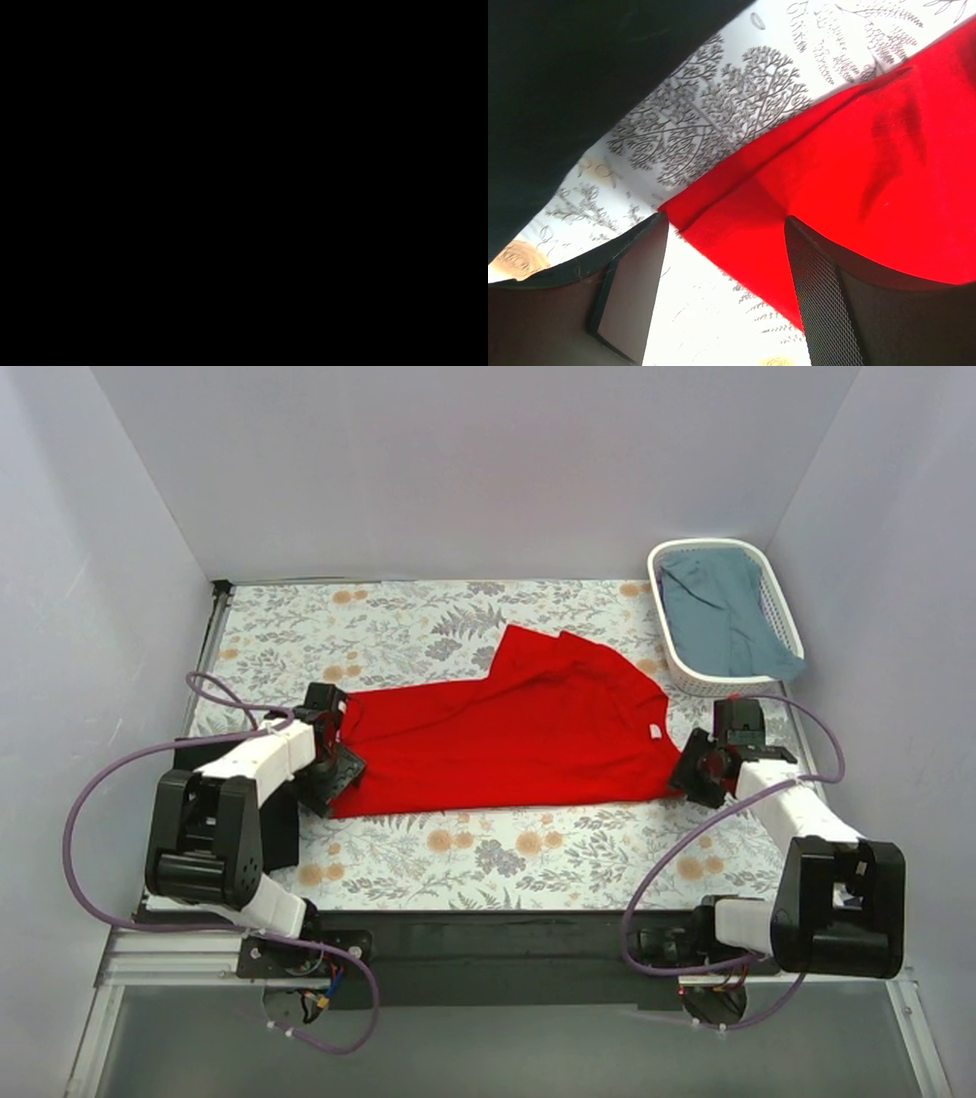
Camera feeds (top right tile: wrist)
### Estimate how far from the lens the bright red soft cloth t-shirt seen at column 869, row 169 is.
About 5.4 in.

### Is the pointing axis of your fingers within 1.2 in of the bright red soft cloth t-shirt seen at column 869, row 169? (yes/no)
No.

